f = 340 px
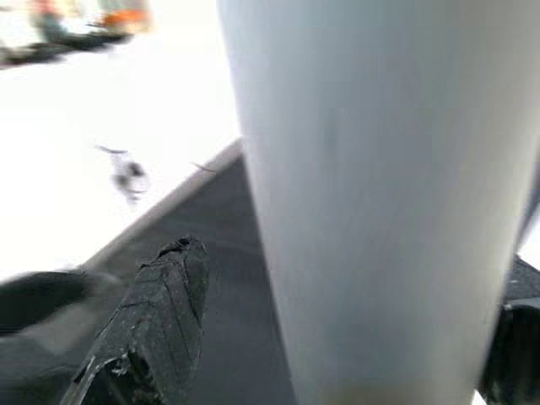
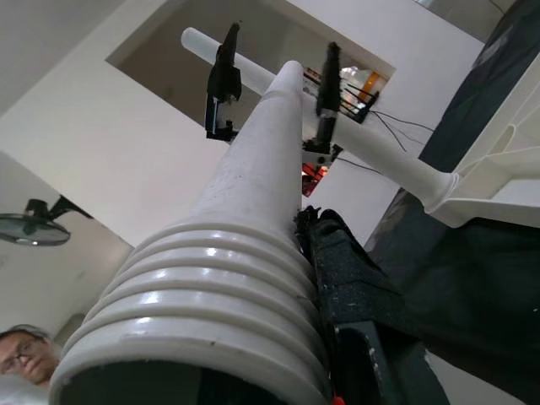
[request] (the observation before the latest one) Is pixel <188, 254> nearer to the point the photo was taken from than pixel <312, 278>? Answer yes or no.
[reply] No
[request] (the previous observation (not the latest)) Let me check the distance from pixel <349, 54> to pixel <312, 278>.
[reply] Approximately 0.037 m
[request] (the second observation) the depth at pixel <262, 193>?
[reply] Approximately 0.103 m
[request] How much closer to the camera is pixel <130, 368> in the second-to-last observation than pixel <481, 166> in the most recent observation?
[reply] 0.296 m
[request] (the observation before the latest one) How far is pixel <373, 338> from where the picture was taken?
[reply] Approximately 0.058 m
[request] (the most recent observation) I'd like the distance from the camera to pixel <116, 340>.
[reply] Approximately 0.061 m
